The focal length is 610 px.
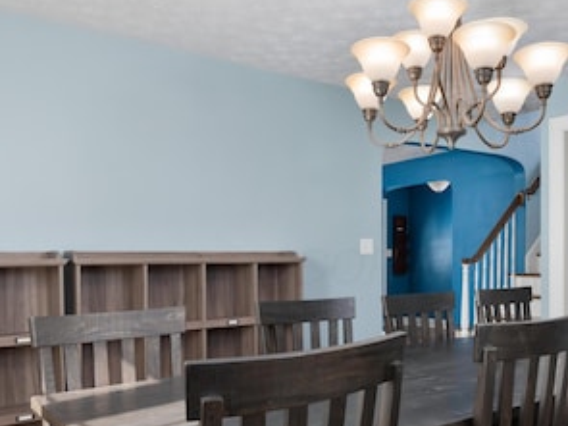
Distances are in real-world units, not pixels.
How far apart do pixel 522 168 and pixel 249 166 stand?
3.82 metres

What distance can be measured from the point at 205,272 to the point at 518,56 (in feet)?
6.80

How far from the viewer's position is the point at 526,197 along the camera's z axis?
5784 millimetres

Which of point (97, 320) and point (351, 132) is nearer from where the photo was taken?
point (97, 320)

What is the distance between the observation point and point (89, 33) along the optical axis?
3.60m

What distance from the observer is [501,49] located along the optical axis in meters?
1.93

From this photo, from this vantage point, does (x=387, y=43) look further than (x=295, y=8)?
No

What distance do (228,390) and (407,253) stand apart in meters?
9.12

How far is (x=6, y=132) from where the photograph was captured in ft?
11.0

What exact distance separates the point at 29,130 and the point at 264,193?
4.54 ft

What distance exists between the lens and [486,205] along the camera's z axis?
739cm

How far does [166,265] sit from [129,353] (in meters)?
1.34

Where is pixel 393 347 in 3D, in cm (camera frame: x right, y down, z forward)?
(21, 26, 113)

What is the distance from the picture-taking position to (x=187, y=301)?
364cm

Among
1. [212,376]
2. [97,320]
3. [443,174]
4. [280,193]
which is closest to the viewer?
[212,376]

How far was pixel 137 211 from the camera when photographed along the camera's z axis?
12.1ft

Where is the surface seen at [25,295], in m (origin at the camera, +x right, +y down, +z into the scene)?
(-1.25, 0.43, 3.24)

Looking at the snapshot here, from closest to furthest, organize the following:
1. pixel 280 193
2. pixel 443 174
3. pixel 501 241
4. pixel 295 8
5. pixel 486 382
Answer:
pixel 486 382 < pixel 295 8 < pixel 280 193 < pixel 501 241 < pixel 443 174

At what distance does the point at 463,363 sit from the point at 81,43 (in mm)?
2664

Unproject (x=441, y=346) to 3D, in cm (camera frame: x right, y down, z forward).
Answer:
(70, 59, 257)

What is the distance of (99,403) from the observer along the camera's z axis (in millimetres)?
1723

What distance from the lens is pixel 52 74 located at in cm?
349

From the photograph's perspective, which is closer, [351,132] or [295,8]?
[295,8]
